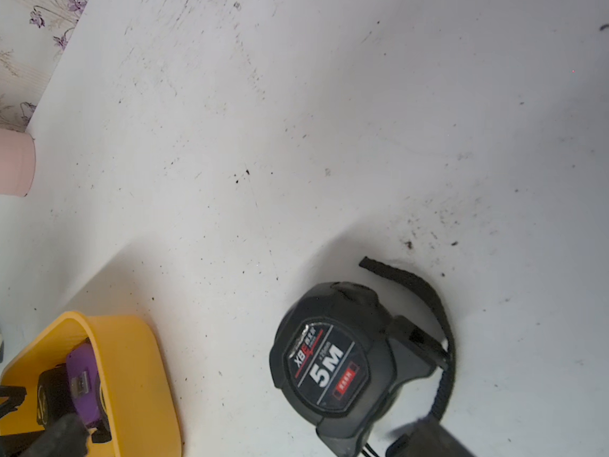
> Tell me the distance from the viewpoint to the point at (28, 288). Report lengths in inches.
17.8 in
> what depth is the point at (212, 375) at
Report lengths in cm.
27.0 cm
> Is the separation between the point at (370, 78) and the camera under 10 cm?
no
